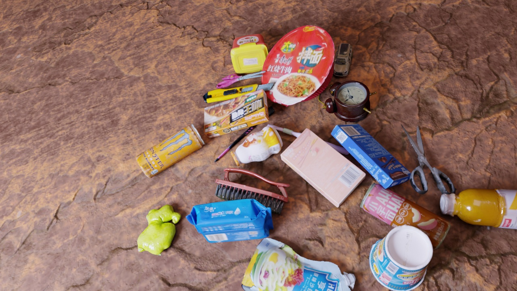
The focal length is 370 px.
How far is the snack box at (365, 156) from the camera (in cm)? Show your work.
Edge pixels: (341, 125), (400, 184)
Real size parallel to the image plane ≈ 16.6 cm
Size in pixels = sqrt((400 - 341)^2 + (184 - 125)^2) = 83 px
Depth = focal length * real size / size in pixels = 370 * 16.6 / 83 = 74.0 cm
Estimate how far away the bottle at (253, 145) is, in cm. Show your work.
Edge pixels: (233, 159), (279, 135)
Real size parallel to the image plane ≈ 11.1 cm
Size in pixels = sqrt((279 - 233)^2 + (159 - 135)^2) = 52 px
Depth = focal length * real size / size in pixels = 370 * 11.1 / 52 = 79.0 cm
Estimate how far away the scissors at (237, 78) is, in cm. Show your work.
Edge pixels: (216, 85), (265, 71)
Real size parallel to the image plane ≈ 12.2 cm
Size in pixels = sqrt((265 - 216)^2 + (85 - 71)^2) = 51 px
Depth = focal length * real size / size in pixels = 370 * 12.2 / 51 = 88.5 cm
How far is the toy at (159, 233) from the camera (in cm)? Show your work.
Edge pixels: (168, 204), (150, 253)
Real size parallel to the image plane ≈ 10.5 cm
Size in pixels = sqrt((168 - 150)^2 + (253 - 204)^2) = 52 px
Depth = focal length * real size / size in pixels = 370 * 10.5 / 52 = 74.7 cm
